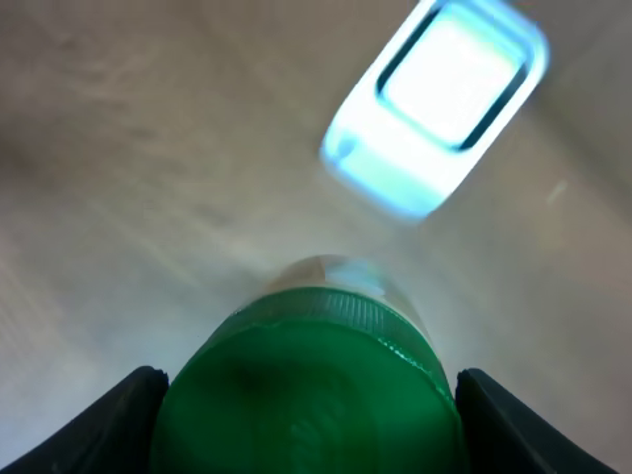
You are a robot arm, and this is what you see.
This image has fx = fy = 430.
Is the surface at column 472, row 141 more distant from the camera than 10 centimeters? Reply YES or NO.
YES.
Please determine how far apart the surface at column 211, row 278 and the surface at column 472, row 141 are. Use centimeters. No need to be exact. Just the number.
19
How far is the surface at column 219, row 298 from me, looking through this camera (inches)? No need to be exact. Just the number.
11
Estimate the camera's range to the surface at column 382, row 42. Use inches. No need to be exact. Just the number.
14
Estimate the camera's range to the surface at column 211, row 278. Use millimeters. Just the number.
289
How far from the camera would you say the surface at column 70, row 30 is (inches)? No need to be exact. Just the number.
13
